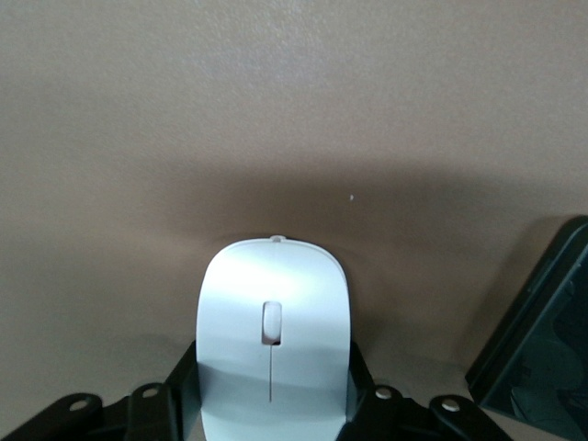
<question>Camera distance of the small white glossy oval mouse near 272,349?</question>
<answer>0.13 metres</answer>
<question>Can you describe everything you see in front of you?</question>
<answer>A white computer mouse with a scroll wheel sits on a plain, greyish-beige surface, between the black fingers of my gripper. On the right, a dark, glossy object with a straight black edge is partly in view. Soft shadows fall across the surface.</answer>
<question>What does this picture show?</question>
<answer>It shows a white computer mouse between black gripper fingers on a plain surface, with part of a dark, glossy object at the right edge.</answer>
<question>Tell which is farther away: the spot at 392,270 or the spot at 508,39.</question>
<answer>The spot at 392,270</answer>
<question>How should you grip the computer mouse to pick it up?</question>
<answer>Gently, by its two long sides.</answer>
